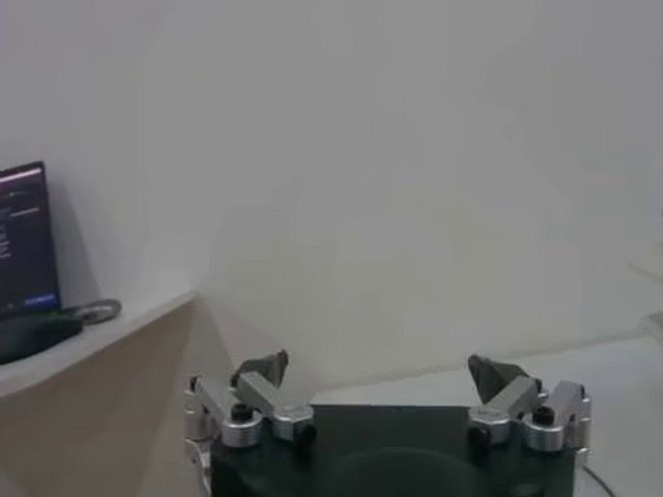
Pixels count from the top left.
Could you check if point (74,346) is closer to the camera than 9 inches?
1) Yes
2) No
2)
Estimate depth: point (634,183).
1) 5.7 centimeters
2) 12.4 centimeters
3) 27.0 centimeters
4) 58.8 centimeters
4)
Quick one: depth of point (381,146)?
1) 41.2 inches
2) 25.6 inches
2)
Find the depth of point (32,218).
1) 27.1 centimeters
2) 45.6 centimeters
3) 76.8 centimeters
3)
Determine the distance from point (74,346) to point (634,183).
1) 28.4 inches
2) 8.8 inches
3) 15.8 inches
1)
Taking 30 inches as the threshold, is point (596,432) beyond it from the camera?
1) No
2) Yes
1)
